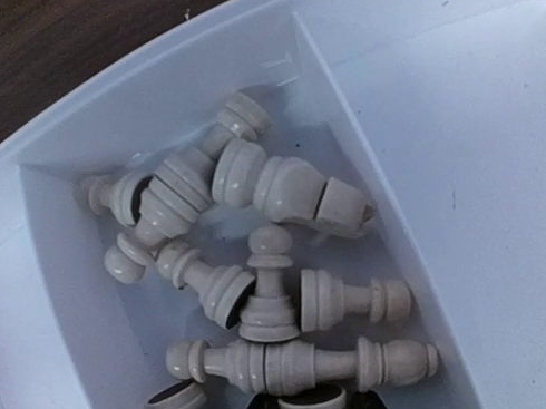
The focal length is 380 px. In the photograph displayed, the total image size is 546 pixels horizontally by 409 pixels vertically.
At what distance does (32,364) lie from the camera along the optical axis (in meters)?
0.111

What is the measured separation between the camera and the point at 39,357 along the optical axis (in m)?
0.111

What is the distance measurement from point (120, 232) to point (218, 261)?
0.106ft

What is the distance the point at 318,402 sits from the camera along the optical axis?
0.078 m

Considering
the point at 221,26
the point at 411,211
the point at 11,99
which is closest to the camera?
the point at 221,26

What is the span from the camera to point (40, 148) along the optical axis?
0.085 meters

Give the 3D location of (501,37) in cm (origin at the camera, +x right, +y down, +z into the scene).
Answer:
(7.4, -5.6, 9.9)

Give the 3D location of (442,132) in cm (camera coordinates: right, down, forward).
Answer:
(4.8, -2.1, 9.9)

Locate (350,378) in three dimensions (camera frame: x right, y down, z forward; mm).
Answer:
(18, 42, 83)

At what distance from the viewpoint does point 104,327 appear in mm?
93

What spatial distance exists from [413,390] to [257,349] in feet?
0.151

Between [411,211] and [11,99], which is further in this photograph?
[11,99]

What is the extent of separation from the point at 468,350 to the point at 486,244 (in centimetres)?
3.0

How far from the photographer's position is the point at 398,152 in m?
0.100

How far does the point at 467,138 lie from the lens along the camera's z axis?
0.320 feet

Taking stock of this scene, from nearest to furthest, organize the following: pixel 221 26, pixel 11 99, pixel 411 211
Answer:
pixel 221 26 → pixel 411 211 → pixel 11 99

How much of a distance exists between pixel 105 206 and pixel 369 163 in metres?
0.075

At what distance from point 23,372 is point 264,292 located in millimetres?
105

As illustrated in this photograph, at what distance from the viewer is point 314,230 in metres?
0.100

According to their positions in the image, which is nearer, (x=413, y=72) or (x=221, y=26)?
(x=221, y=26)

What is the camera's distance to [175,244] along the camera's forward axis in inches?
3.79
